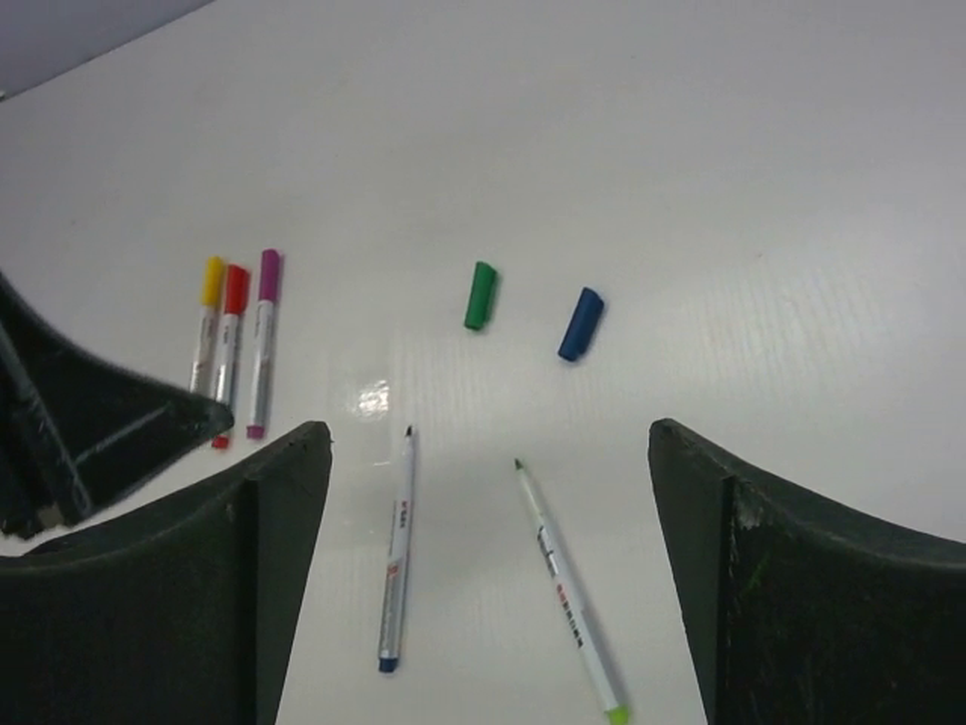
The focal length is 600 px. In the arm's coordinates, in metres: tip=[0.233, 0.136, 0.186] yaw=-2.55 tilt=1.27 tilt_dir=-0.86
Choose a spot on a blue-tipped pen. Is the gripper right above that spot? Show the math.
Blue-tipped pen: at (397, 556)
Where the gripper would land: (617, 512)
Gap right in the image: about -0.124 m
Gap up in the image: about -0.020 m
Image right, in the arm's axes = (cos(yaw), sin(yaw)) = (cos(-2.55), sin(-2.55)) = (-0.830, -0.558)
Image up, in the arm's axes = (-sin(yaw), cos(yaw)) = (0.558, -0.830)
Move = gap right * image right + gap up * image up = -0.124 * (-0.830, -0.558) + (-0.020) * (0.558, -0.830) = (0.092, 0.086) m
Goal = tip + move = (0.233, 0.136) + (0.092, 0.086) = (0.325, 0.222) m
Distance to move = sqrt(0.092^2 + 0.086^2) = 0.126 m
Lined up (within 0.02 m)? 0.126 >= 0.02, so no
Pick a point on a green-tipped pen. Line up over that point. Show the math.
Green-tipped pen: at (568, 597)
Where the gripper would land: (617, 512)
Gap right in the image: about -0.026 m
Gap up in the image: about -0.042 m
Image right, in the arm's axes = (cos(yaw), sin(yaw)) = (cos(-2.55), sin(-2.55)) = (-0.830, -0.558)
Image up, in the arm's axes = (-sin(yaw), cos(yaw)) = (0.558, -0.830)
Move = gap right * image right + gap up * image up = -0.026 * (-0.830, -0.558) + (-0.042) * (0.558, -0.830) = (-0.002, 0.049) m
Goal = tip + move = (0.233, 0.136) + (-0.002, 0.049) = (0.231, 0.185) m
Distance to move = sqrt((-0.002)^2 + 0.049^2) = 0.049 m
Lined up before moving (within 0.02 m)? 0.049 >= 0.02, so no
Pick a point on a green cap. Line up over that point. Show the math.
Green cap: at (479, 295)
Where the gripper would land: (617, 512)
Gap right in the image: about -0.071 m
Gap up in the image: about 0.130 m
Image right, in the arm's axes = (cos(yaw), sin(yaw)) = (cos(-2.55), sin(-2.55)) = (-0.830, -0.558)
Image up, in the arm's axes = (-sin(yaw), cos(yaw)) = (0.558, -0.830)
Move = gap right * image right + gap up * image up = -0.071 * (-0.830, -0.558) + 0.130 * (0.558, -0.830) = (0.131, -0.068) m
Goal = tip + move = (0.233, 0.136) + (0.131, -0.068) = (0.364, 0.068) m
Distance to move = sqrt(0.131^2 + (-0.068)^2) = 0.148 m
Lined up before moving (within 0.02 m)? 0.148 >= 0.02, so no
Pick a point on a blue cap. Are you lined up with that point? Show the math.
Blue cap: at (581, 323)
Where the gripper would land: (617, 512)
Gap right in the image: about -0.010 m
Gap up in the image: about 0.102 m
Image right, in the arm's axes = (cos(yaw), sin(yaw)) = (cos(-2.55), sin(-2.55)) = (-0.830, -0.558)
Image up, in the arm's axes = (-sin(yaw), cos(yaw)) = (0.558, -0.830)
Move = gap right * image right + gap up * image up = -0.010 * (-0.830, -0.558) + 0.102 * (0.558, -0.830) = (0.065, -0.079) m
Goal = tip + move = (0.233, 0.136) + (0.065, -0.079) = (0.298, 0.057) m
Distance to move = sqrt(0.065^2 + (-0.079)^2) = 0.102 m
Lined up (within 0.02 m)? 0.102 >= 0.02, so no
